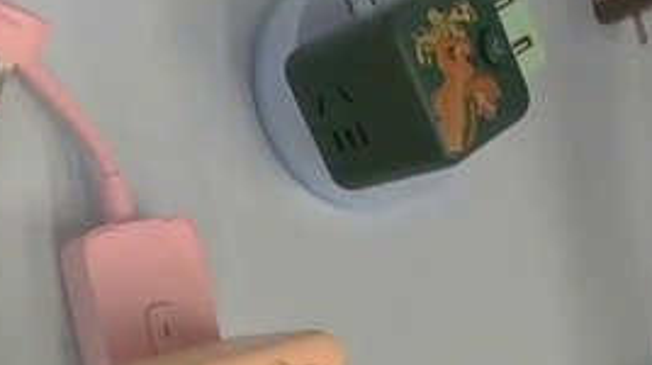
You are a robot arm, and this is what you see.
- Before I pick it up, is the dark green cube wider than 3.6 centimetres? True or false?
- true
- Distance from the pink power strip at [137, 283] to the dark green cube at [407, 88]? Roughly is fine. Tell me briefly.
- Around 11 centimetres.
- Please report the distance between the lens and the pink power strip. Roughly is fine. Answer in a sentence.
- It's 32 centimetres away.
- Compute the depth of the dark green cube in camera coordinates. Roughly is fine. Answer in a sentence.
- It's 31 centimetres away.
